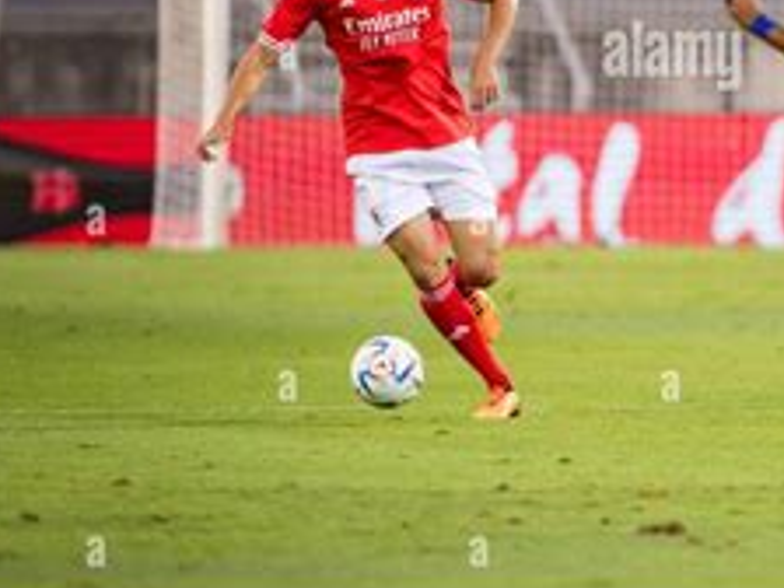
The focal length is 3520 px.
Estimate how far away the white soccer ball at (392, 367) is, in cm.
1308.6
